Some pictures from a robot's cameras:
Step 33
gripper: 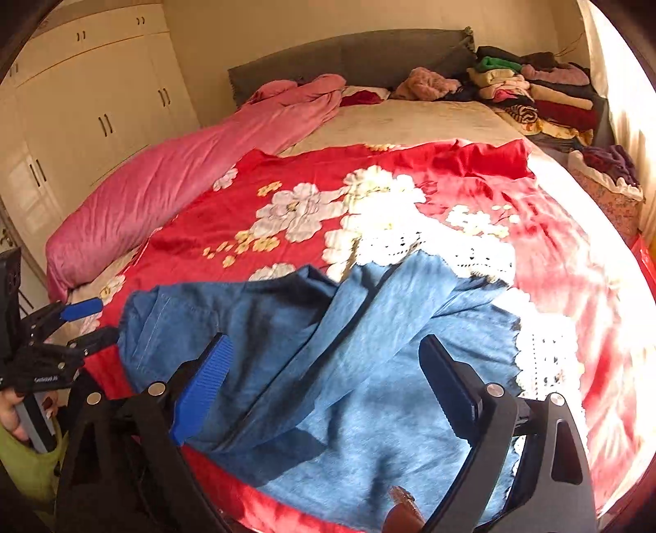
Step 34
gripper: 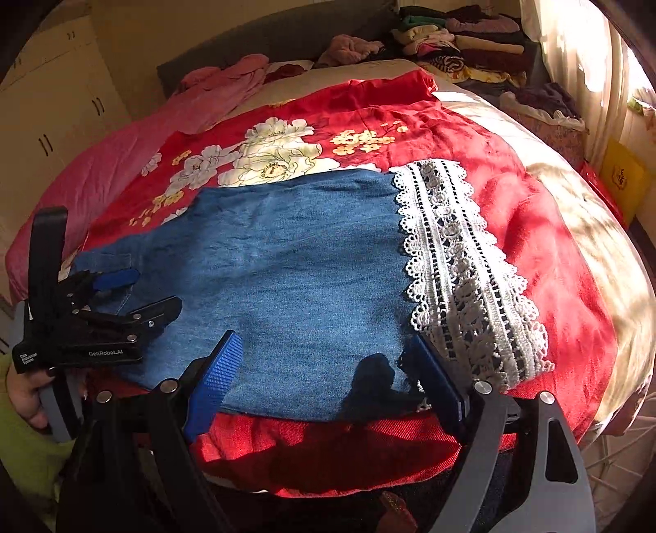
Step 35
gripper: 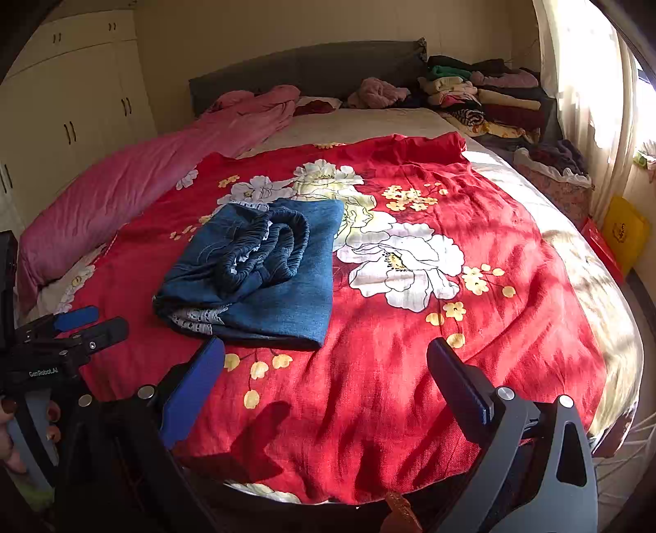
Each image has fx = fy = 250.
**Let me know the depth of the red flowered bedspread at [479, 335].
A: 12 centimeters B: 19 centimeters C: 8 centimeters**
B

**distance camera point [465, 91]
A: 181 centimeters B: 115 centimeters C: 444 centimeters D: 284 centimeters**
B

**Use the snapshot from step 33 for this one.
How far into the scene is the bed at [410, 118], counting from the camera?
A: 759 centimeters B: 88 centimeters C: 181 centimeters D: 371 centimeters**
B

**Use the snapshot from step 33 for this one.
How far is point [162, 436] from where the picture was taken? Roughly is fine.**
5 centimeters

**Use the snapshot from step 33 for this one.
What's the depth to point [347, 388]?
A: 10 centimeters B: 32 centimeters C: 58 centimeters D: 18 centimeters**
D

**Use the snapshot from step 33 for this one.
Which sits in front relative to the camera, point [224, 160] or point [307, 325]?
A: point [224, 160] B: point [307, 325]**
B

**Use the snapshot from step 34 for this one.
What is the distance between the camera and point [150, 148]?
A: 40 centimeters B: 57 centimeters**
B

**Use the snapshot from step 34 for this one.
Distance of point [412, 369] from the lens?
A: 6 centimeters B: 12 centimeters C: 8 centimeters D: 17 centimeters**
B

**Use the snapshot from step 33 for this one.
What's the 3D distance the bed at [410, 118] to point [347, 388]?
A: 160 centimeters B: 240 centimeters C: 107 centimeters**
C

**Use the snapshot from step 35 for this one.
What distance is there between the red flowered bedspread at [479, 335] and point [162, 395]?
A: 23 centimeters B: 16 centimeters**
A

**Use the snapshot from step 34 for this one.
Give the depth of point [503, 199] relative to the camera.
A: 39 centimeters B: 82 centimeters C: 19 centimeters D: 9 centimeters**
C

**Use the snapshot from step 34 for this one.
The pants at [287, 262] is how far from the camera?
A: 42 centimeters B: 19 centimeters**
B

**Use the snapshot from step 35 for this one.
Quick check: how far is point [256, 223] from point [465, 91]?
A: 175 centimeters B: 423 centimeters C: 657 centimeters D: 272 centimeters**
A

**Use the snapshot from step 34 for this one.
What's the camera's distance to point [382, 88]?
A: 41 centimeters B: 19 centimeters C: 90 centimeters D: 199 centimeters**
A

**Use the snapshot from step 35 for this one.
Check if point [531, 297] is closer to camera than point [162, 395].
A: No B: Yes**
A

